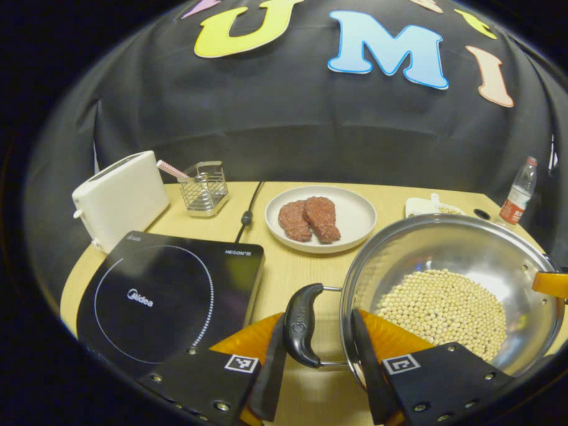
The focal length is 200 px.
Distance of pixel (413, 179) relative to pixel (443, 185)?
Options: 7 cm | 23 cm | 12 cm | 4 cm
-> 12 cm
Find the distance between pixel (385, 350) and the camera.
Options: 1 cm | 2 cm | 4 cm | 7 cm
-> 7 cm
Pixel (413, 179) closer than pixel (323, 225)?
Options: No | Yes
-> No
At what distance from the camera does pixel (287, 158) appear?
Options: 84 cm | 58 cm
-> 58 cm
Work out how far pixel (418, 108) is from the camera's viewpoint.
Options: 41 cm | 70 cm | 119 cm | 205 cm
-> 41 cm
i need the depth for pixel (291, 313)
Options: 3 cm | 12 cm | 7 cm
-> 12 cm
